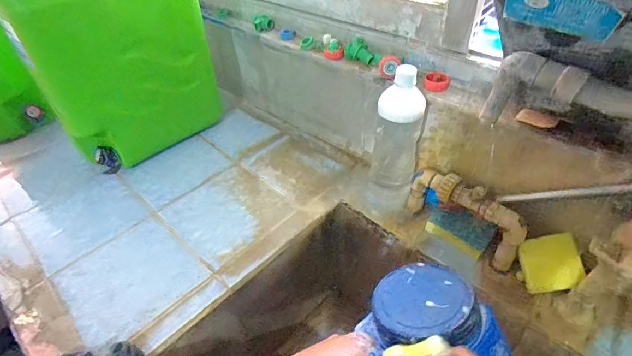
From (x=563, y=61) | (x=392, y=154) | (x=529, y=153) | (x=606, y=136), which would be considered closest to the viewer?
(x=563, y=61)

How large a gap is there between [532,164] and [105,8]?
74.8cm

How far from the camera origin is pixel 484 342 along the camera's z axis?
413 millimetres

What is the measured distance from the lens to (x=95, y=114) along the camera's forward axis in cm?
77.3

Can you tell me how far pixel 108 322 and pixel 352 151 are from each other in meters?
0.558

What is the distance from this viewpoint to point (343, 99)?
2.545 ft

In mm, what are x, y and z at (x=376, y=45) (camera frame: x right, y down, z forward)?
(117, -259, 721)

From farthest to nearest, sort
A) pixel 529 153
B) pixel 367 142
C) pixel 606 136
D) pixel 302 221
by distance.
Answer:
pixel 367 142 → pixel 302 221 → pixel 529 153 → pixel 606 136

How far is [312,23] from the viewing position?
815mm

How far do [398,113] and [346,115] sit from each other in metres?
0.219

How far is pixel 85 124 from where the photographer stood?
30.94 inches

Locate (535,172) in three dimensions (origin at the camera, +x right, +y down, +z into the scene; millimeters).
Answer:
(324, -8, 546)

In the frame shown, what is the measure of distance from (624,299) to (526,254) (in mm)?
160

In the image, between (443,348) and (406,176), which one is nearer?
(443,348)

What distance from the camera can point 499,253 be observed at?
596mm

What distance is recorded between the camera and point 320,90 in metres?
0.808

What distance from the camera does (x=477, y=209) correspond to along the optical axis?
57.4 centimetres

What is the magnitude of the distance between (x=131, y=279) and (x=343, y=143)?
19.81 inches

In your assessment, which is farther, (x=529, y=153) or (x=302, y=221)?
(x=302, y=221)

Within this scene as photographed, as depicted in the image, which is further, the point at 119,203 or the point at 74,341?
the point at 119,203

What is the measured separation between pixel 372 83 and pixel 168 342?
54.6cm

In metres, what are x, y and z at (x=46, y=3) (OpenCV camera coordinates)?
(-0.420, -0.272, 0.577)

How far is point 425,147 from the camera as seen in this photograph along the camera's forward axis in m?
0.677
